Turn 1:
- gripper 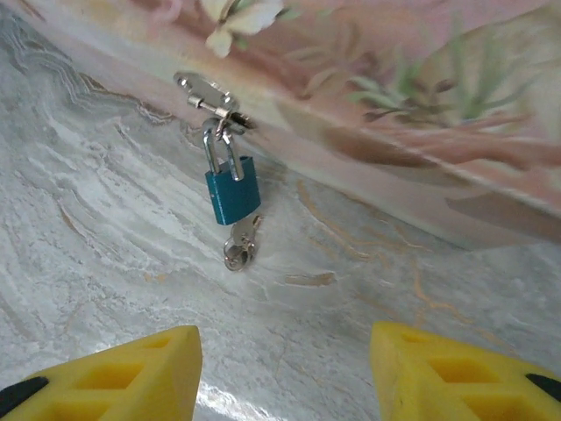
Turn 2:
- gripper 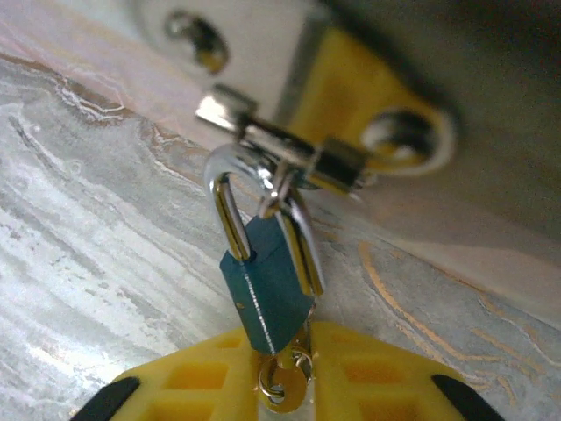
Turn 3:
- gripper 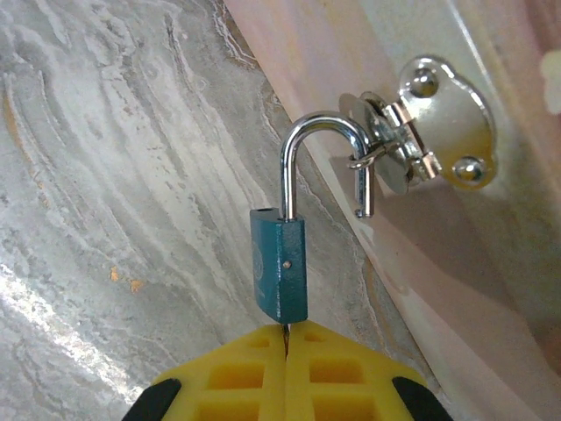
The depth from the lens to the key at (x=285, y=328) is 9 centimeters.
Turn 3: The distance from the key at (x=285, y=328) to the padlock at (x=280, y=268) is 2 centimeters.
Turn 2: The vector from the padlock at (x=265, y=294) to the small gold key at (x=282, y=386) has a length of 3 centimeters.
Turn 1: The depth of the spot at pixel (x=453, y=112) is 9 centimeters.
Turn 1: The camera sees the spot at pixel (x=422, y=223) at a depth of 15 centimeters.
